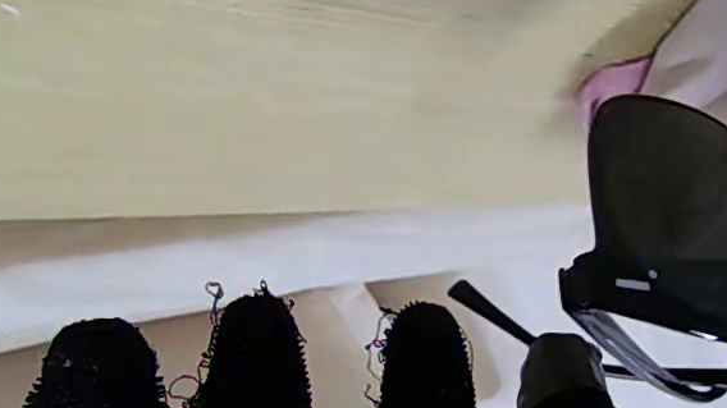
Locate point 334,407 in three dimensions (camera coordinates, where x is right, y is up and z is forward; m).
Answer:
(-0.020, -0.151, 0.511)

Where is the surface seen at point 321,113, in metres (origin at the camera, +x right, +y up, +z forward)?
(-0.022, 0.051, 0.410)

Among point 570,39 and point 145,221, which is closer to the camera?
point 570,39

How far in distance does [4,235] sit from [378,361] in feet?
0.884

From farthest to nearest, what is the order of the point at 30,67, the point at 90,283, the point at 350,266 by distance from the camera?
1. the point at 350,266
2. the point at 90,283
3. the point at 30,67

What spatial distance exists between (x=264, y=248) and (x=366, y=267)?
8.6cm

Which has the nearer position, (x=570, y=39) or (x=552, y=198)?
(x=570, y=39)

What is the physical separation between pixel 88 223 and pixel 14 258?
0.166 feet

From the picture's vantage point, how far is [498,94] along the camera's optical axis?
0.423 meters

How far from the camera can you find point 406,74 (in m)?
0.386

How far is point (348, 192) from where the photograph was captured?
1.751ft

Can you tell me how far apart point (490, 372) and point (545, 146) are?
198mm

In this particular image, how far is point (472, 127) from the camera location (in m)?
0.461

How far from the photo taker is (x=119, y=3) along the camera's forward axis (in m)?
0.295

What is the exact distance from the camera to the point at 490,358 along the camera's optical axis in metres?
0.586

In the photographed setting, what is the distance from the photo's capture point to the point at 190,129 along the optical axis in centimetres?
40.6

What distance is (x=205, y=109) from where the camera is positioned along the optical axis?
387 mm

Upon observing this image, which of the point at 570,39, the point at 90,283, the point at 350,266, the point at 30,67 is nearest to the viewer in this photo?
the point at 30,67

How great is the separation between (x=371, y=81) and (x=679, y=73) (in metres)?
0.166

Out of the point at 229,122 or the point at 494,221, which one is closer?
the point at 229,122

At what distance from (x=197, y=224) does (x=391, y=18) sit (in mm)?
258

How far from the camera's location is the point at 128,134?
0.401 m

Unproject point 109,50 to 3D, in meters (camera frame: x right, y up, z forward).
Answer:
(-0.108, 0.065, 0.324)
